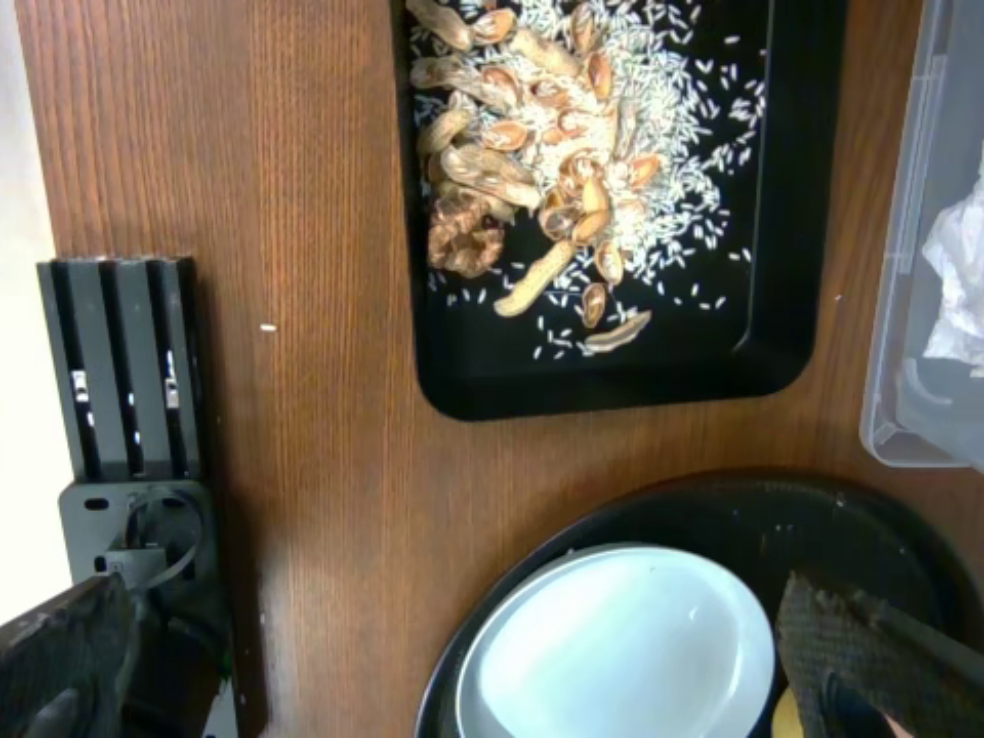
how far from the shallow black tray at pixel column 732, row 351 are the gripper tips right now
293 mm
